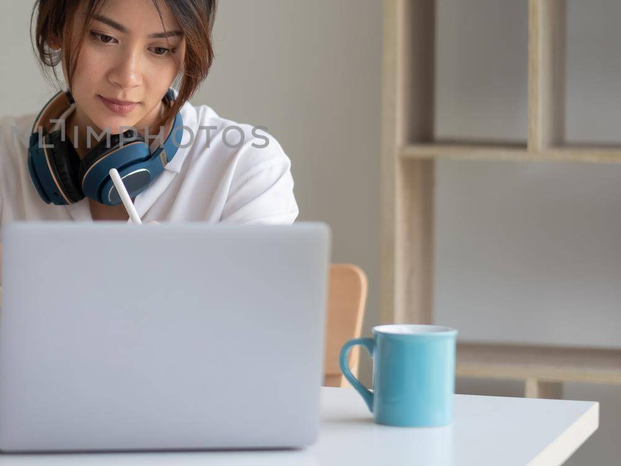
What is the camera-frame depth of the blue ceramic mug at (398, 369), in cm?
253.3
